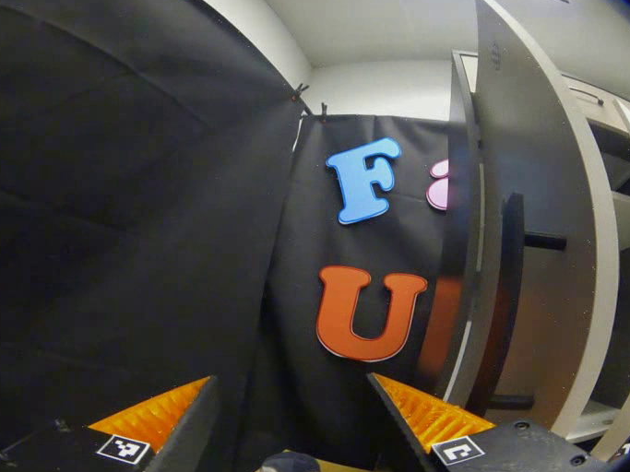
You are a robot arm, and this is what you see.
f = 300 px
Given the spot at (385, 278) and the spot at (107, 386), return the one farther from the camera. Between the spot at (385, 278) and the spot at (107, 386), the one lying at greater depth is the spot at (385, 278).
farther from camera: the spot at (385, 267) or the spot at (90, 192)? Comparing the spot at (90, 192) and the spot at (385, 267), the more distant object is the spot at (385, 267).
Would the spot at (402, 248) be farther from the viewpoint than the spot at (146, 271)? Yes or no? Yes.
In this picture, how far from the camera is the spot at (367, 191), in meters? From where the picture was taken, the spot at (367, 191) is about 1.04 metres away.
